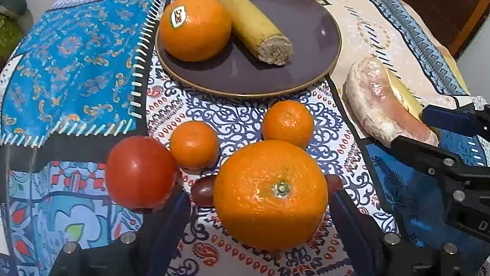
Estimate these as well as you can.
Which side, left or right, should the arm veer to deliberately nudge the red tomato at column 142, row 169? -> Left.
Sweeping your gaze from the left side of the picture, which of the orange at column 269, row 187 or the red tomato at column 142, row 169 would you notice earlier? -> The red tomato.
